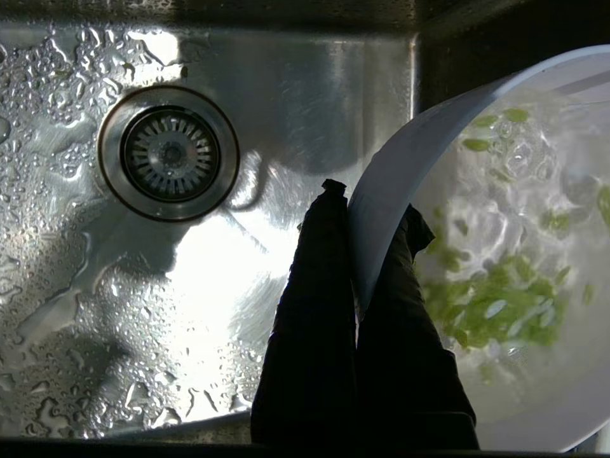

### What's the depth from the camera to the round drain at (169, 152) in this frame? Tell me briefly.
The camera is 365 millimetres from the round drain at (169, 152).

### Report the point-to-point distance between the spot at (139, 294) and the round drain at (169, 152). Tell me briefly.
Approximately 135 millimetres.

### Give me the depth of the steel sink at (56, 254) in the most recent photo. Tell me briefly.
357 millimetres or so.

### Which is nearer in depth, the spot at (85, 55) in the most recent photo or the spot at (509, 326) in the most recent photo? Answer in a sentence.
The spot at (509, 326) in the most recent photo is closer.

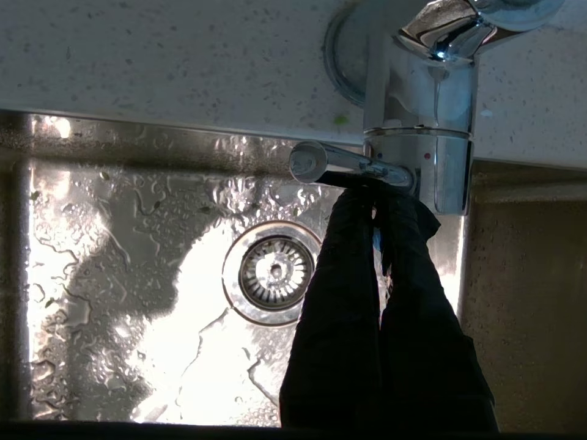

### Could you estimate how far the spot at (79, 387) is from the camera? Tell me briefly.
I'd estimate 408 millimetres.

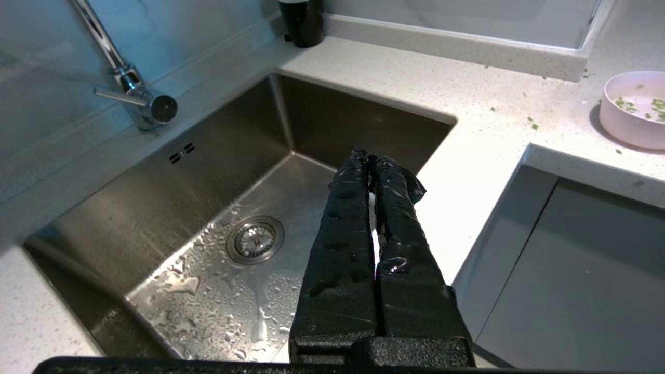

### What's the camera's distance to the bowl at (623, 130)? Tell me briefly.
It's 418 millimetres away.

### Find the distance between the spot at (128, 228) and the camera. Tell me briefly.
I'd estimate 576 millimetres.

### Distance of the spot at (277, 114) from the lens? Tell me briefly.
761 millimetres or so.

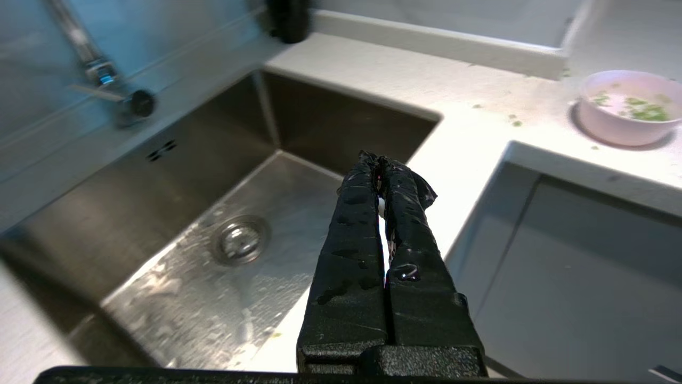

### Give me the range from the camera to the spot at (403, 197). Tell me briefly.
It's 111 millimetres away.

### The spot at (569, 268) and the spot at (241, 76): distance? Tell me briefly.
Around 686 millimetres, point to point.

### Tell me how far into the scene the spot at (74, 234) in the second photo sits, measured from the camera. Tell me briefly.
Looks like 396 millimetres.

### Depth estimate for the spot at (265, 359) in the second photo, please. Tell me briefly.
It's roughly 448 millimetres from the lens.

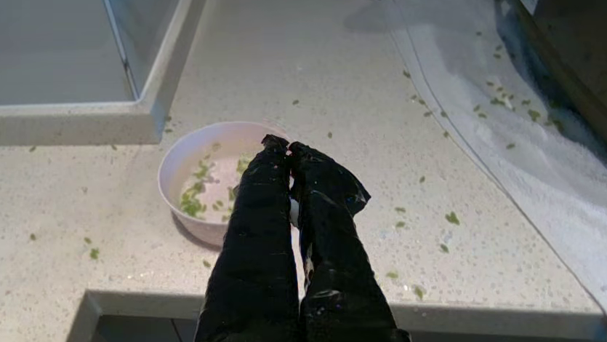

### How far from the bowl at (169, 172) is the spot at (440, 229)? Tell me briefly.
Close to 233 millimetres.

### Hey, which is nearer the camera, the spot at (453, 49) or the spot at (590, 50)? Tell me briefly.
That's the spot at (590, 50).

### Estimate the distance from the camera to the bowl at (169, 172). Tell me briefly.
Roughly 404 millimetres from the viewpoint.

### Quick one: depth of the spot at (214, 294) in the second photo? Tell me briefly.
About 430 millimetres.

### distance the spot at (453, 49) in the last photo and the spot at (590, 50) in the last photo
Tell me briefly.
The distance is about 189 millimetres.

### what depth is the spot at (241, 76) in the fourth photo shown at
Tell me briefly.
It's 684 millimetres away.

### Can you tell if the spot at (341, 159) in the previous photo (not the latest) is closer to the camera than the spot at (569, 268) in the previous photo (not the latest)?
no

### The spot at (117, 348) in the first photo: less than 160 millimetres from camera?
no

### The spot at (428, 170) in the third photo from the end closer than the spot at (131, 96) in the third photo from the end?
yes

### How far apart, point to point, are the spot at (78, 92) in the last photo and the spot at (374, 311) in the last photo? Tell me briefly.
Straight line: 454 millimetres.

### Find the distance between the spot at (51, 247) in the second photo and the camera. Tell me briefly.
Estimated at 393 millimetres.

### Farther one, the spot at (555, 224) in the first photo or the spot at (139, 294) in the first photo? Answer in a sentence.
The spot at (139, 294) in the first photo is further away.

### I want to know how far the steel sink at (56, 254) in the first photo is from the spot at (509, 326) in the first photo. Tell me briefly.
That's roughly 356 millimetres.

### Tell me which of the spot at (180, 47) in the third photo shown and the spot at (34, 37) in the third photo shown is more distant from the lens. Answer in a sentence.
The spot at (180, 47) in the third photo shown is deeper.

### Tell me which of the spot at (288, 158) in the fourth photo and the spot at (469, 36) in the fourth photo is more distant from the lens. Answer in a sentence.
The spot at (288, 158) in the fourth photo is the farther one.

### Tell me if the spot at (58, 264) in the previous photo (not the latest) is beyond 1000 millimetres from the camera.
no

